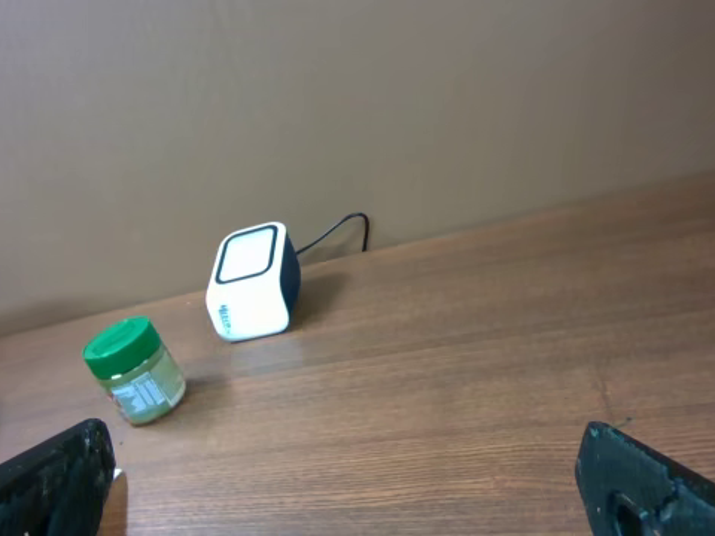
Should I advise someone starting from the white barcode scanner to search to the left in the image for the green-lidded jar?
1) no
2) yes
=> 2)
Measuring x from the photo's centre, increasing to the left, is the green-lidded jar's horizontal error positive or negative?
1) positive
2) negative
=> 1)
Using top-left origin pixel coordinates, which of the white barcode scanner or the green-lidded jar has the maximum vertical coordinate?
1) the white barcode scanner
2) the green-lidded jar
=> 2)
